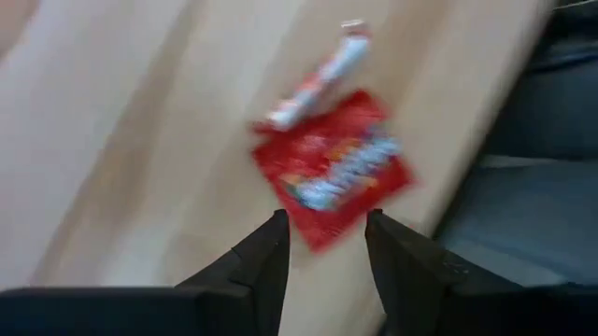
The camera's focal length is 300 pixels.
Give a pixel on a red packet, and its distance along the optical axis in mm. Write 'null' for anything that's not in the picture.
column 335, row 173, 170 mm
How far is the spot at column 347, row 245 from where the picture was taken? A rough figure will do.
around 190 mm
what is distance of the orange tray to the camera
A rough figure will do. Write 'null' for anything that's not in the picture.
null
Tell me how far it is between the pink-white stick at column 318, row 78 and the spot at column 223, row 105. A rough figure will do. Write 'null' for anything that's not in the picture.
around 51 mm
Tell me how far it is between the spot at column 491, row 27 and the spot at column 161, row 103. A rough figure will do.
around 208 mm
